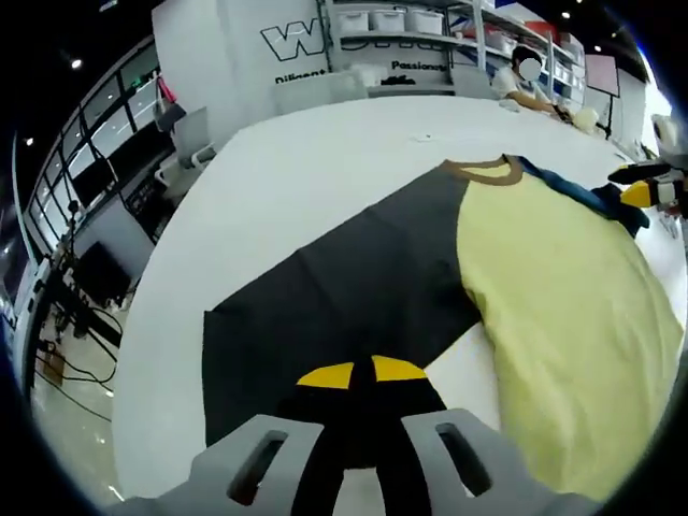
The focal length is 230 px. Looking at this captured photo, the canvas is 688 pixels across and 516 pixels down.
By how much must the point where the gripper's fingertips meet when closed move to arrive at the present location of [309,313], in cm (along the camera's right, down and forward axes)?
(-2.5, -1.2, 2.9)

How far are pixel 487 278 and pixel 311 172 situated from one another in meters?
0.263

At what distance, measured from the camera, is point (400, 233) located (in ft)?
0.636

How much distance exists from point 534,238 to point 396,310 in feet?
0.519

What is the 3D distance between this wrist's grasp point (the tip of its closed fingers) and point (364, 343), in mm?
15

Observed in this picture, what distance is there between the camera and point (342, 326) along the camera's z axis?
0.143 meters

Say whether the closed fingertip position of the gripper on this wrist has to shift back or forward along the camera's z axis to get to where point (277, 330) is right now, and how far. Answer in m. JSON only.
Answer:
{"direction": "forward", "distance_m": 0.022}

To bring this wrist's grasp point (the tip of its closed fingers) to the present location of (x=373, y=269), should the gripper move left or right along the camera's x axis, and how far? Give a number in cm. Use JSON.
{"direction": "right", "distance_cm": 2.1}

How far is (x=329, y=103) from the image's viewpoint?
34.66 inches

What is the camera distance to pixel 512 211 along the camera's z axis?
7.64 inches

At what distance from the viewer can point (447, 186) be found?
235 mm

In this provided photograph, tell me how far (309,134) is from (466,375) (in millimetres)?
520

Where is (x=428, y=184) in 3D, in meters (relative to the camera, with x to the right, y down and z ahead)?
(0.091, -0.084, 0.242)

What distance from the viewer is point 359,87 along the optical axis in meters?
0.863

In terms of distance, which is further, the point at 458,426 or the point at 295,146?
the point at 295,146

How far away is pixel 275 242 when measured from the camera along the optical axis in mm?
213

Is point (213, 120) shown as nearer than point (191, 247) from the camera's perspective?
No

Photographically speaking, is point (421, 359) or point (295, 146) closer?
point (421, 359)

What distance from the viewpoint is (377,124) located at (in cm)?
44.9

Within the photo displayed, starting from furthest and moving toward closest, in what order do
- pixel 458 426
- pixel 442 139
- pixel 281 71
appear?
pixel 281 71
pixel 442 139
pixel 458 426

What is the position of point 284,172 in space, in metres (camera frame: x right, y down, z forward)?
(-0.100, -0.131, 0.325)

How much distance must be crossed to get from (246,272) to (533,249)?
26.2cm

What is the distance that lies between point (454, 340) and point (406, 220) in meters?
0.117

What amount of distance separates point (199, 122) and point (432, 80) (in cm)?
259.1

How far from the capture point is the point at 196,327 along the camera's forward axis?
156mm

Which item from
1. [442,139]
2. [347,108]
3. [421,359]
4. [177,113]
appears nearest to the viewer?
[421,359]

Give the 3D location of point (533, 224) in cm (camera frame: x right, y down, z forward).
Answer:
(19.1, -3.4, 17.7)
